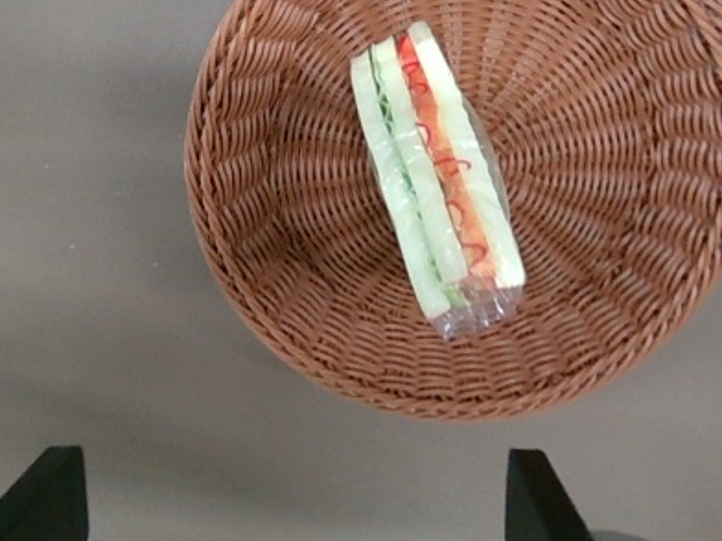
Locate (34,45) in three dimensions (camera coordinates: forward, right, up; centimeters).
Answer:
(40.1, -18.9, 13.0)

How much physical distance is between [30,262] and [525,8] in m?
0.34

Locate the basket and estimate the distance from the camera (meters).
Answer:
(627,19), 0.367 meters

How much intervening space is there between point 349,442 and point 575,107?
10.55 inches

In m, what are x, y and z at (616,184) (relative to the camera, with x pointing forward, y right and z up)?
(0.407, 0.146, 0.049)

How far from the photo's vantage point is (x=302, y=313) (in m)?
0.42

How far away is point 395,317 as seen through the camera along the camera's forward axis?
0.45 m

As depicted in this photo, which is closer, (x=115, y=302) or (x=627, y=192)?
(x=627, y=192)

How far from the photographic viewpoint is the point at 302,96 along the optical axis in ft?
1.30

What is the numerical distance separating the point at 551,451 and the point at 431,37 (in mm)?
298

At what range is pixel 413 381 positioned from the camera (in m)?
0.43

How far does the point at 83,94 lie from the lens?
412 millimetres

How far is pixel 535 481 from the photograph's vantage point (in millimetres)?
132

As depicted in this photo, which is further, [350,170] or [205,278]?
[205,278]

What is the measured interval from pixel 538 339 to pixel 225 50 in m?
0.25

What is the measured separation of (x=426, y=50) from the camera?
0.35 m

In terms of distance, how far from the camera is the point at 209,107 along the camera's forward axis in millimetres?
356

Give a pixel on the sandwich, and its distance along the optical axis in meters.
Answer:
(433, 184), 0.324 meters
